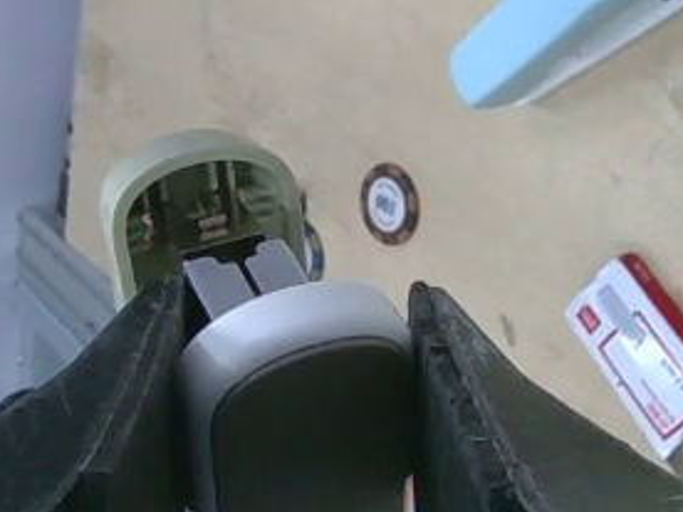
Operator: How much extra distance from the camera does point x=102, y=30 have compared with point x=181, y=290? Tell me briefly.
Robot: Around 60.4 centimeters deeper.
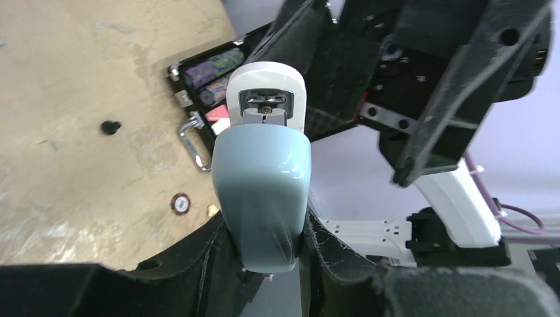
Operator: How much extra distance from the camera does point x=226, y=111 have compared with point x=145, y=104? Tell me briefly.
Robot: Around 12.5 centimeters deeper.
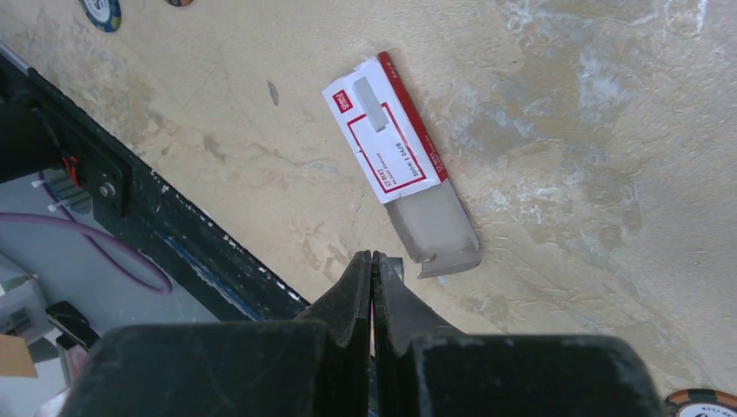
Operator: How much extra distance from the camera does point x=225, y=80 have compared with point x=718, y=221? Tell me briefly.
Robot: Around 8.7 centimeters deeper.
